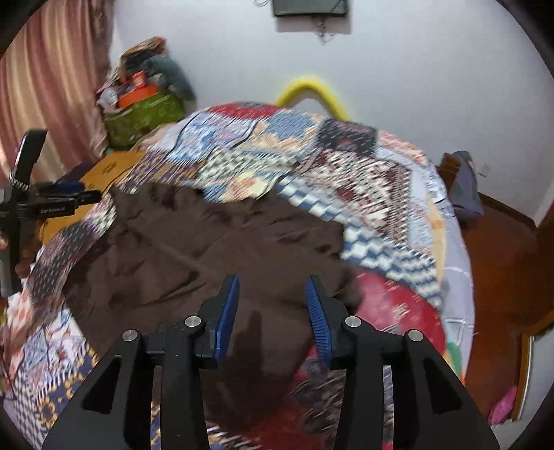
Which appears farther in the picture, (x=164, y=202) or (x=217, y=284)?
(x=164, y=202)

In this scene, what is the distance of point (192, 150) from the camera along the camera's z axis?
0.512 metres

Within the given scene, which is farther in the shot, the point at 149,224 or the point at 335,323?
the point at 149,224

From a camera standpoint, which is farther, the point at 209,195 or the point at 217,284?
the point at 209,195

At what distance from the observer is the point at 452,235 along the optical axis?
0.936ft

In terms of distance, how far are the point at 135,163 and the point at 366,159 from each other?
2.359ft

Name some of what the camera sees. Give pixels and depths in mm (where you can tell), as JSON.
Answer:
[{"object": "bedspread", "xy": [380, 194], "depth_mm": 339}, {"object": "blue bag", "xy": [467, 187]}, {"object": "pink curtain", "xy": [48, 90]}]

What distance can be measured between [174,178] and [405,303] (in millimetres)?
533

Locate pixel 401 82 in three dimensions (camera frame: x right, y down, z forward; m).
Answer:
(0.713, -0.803, 0.793)

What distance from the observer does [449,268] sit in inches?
9.47

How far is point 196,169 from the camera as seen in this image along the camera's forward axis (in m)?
0.464

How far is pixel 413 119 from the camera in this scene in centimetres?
91.3

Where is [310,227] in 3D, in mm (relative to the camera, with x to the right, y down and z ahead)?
(40, -2, 215)

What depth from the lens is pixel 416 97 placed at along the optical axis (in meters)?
0.809

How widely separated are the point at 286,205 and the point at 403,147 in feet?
1.343

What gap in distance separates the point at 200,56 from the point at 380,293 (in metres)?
1.656

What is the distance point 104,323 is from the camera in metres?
0.150

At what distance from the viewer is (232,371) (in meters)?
0.140
